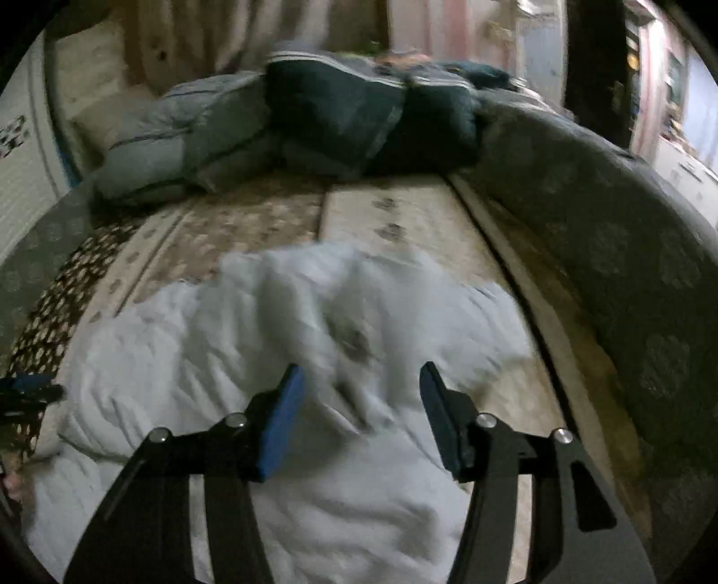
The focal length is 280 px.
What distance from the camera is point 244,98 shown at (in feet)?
1.999

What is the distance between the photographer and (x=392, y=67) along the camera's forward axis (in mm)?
793

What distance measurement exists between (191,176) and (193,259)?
0.412m

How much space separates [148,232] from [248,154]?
1.242ft

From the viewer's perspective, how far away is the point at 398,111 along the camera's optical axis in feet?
1.878

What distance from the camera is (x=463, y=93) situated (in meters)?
0.557

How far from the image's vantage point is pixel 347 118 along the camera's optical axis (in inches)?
22.11

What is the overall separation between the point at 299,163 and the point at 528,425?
739 millimetres

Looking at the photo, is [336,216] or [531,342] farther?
[336,216]

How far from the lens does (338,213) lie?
565 millimetres

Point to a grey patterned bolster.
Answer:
(628, 279)

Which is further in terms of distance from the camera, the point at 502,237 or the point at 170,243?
the point at 170,243

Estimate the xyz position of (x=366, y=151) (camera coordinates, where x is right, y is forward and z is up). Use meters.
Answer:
(0.019, 0.615, 0.364)

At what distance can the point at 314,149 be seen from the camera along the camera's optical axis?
610mm

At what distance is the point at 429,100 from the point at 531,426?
2.318ft

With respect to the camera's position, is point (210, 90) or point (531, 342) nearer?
point (531, 342)

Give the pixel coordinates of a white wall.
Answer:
(22, 179)

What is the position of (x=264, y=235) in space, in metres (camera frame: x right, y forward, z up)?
(-0.191, 0.521, 0.126)

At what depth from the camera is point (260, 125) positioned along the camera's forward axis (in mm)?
642
